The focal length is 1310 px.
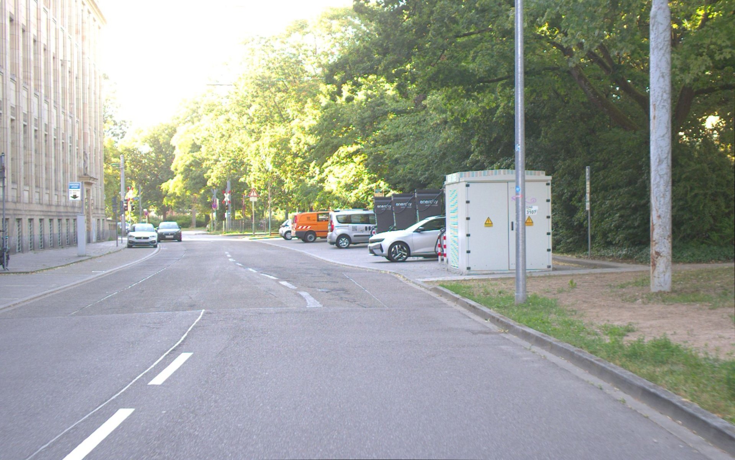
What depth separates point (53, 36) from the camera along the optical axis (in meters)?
63.0

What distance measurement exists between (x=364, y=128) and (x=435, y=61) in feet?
120

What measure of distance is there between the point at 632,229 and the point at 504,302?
1454 centimetres

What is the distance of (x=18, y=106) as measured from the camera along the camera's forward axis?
53035 mm

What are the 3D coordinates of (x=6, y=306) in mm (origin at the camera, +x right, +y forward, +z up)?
(-6401, 23401, -1427)

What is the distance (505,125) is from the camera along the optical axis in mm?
45270

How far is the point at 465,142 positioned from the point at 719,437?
4756 centimetres

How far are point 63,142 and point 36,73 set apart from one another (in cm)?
738

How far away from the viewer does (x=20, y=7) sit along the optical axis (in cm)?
5353

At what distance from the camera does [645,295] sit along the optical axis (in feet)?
68.2

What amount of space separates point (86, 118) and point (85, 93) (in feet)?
4.70

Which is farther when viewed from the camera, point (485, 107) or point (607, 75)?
point (485, 107)

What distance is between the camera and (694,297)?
2021 cm

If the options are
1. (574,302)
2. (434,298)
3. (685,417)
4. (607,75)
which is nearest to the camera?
(685,417)

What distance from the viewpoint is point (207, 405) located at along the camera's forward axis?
10.5 m

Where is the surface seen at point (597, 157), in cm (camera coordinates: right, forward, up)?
(709, 4007, 206)

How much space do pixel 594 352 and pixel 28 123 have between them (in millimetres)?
46139

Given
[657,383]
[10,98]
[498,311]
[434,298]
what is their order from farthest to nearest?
[10,98], [434,298], [498,311], [657,383]

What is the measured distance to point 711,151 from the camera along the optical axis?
3416cm

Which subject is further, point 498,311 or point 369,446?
point 498,311

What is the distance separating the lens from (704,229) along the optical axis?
3309 centimetres

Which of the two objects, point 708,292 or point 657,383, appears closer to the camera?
point 657,383

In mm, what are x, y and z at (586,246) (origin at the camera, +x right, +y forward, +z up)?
(7052, 41774, -676)
